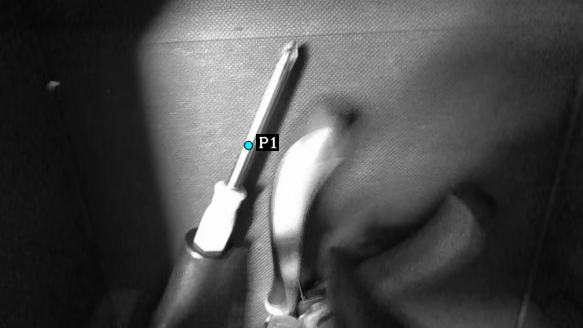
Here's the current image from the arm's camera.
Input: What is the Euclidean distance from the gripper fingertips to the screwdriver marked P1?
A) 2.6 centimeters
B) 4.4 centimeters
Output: B
